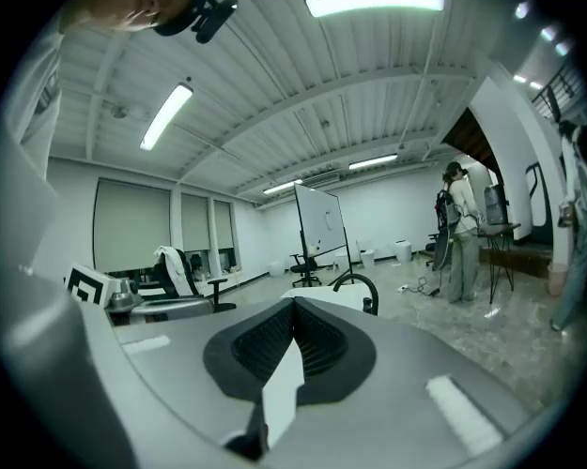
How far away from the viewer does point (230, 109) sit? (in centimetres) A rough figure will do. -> about 145 cm
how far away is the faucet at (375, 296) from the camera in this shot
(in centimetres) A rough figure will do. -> about 49 cm
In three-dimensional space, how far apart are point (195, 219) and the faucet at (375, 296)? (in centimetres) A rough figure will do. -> about 396 cm
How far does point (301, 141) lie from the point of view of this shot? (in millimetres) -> about 2456 mm
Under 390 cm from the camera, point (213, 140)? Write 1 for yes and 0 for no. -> 1
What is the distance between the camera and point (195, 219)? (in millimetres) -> about 3207 mm
